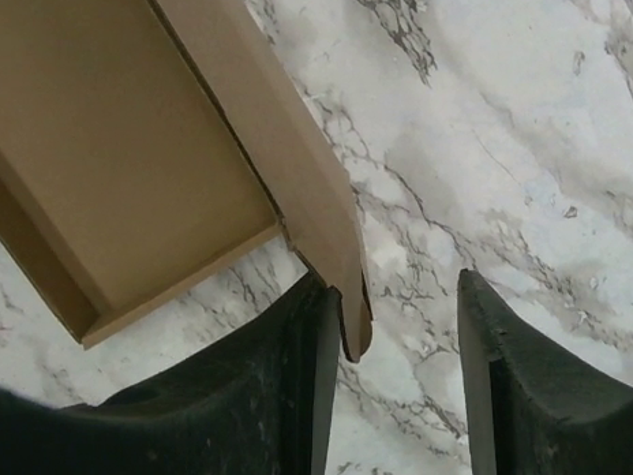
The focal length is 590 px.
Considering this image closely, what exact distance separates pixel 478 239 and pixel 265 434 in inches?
9.41

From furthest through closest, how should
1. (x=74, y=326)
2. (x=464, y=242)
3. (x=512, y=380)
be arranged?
(x=464, y=242) > (x=74, y=326) > (x=512, y=380)

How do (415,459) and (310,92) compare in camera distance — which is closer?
(310,92)

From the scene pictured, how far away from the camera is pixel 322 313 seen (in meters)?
0.12

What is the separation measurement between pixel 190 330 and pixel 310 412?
0.20 metres

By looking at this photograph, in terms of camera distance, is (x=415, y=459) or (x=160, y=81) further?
(x=415, y=459)

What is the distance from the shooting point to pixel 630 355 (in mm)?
310

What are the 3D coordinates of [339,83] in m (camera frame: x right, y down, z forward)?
(0.012, -0.074, 0.286)

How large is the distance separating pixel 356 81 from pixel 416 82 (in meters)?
0.03

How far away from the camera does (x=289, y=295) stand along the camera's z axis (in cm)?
12.5

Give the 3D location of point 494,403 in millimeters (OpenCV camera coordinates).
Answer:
(21, 19, 67)

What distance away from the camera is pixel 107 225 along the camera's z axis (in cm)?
29.0

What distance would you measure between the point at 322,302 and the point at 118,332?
0.19 m

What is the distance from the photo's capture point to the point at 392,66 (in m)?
0.29

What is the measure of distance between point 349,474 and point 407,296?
0.316 feet

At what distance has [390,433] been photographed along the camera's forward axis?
310 mm

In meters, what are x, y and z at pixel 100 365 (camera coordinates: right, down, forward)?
(-0.099, 0.059, 0.300)

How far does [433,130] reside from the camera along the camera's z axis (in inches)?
11.44

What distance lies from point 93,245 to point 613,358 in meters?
0.27

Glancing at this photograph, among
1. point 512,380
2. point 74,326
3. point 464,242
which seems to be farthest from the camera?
point 464,242

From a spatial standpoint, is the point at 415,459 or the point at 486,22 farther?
the point at 415,459

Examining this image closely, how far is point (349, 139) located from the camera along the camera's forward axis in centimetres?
29.0

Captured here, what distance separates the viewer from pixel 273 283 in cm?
29.8
